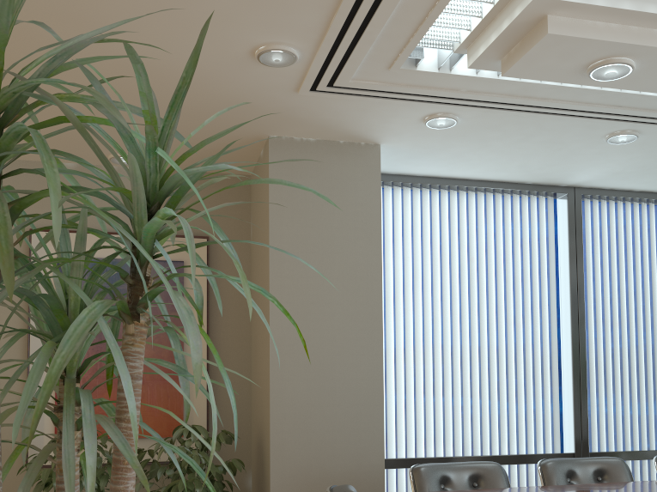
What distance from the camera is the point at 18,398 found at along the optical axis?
17.9 ft

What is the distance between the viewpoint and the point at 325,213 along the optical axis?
5296mm

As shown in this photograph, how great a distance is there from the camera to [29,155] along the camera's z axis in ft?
18.8

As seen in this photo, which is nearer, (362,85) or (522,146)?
(362,85)

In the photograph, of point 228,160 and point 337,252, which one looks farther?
point 228,160

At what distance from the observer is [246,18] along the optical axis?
3765 mm

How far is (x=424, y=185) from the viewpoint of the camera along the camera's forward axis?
20.5ft

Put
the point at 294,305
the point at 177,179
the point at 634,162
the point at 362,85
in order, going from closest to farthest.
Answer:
the point at 177,179
the point at 362,85
the point at 294,305
the point at 634,162

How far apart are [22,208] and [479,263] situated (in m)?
5.44

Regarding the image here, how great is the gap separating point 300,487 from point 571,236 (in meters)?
3.22

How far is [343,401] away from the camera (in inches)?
199

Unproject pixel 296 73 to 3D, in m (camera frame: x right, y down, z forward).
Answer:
(-0.17, -0.94, 4.35)

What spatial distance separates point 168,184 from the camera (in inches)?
47.6

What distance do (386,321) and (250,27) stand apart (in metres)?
2.85

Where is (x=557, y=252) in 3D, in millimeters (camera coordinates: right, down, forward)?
(1986, 59, 6561)

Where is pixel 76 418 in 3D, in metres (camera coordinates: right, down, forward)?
(-0.43, 0.29, 1.28)

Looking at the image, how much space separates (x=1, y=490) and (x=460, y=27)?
3.31m

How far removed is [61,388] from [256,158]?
4.59 m

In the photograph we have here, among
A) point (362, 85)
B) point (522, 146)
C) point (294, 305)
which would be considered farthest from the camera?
point (522, 146)

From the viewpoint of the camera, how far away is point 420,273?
244 inches

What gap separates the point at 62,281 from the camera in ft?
4.38

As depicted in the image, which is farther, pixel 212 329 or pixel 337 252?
pixel 212 329

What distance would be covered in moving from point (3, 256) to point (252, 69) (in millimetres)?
3516
